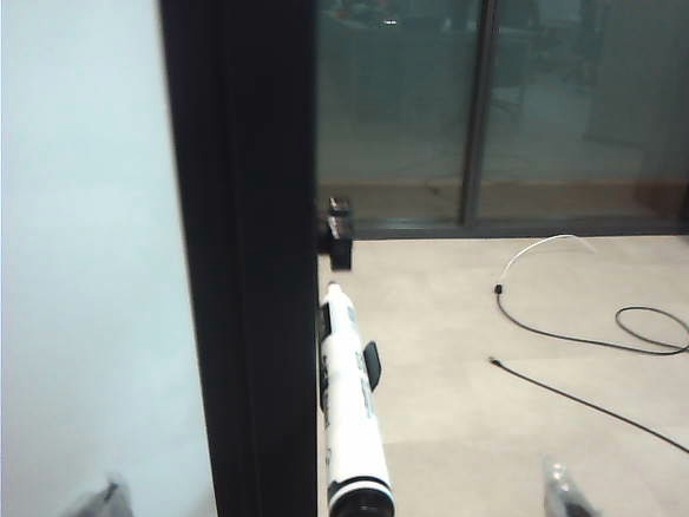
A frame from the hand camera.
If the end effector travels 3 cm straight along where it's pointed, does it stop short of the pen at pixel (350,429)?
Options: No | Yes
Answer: Yes
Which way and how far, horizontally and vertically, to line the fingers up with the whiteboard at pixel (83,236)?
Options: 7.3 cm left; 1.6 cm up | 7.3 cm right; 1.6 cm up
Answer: 7.3 cm left; 1.6 cm up
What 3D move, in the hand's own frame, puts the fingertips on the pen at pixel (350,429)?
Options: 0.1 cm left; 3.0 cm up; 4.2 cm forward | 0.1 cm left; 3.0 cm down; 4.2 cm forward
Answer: 0.1 cm left; 3.0 cm down; 4.2 cm forward
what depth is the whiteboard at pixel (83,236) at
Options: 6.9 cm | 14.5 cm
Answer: 14.5 cm
